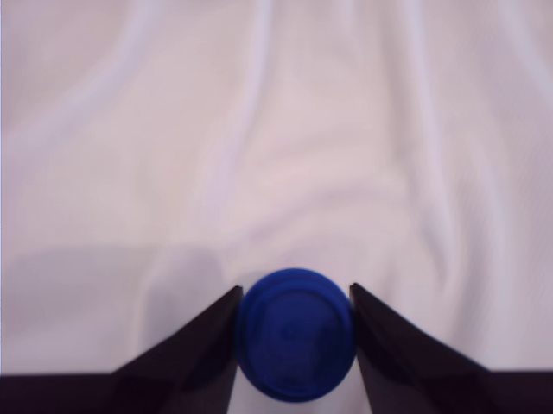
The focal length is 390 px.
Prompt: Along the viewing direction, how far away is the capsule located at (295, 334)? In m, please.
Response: Maybe 0.10 meters.

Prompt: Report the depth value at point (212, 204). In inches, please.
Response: I'd estimate 7 inches.

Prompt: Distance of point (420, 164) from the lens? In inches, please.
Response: It's 7 inches away.

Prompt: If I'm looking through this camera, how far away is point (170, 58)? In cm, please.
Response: It's about 19 centimeters away.

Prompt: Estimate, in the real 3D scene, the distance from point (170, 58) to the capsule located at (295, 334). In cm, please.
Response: 15 centimeters

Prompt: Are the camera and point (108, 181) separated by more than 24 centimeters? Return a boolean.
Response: false

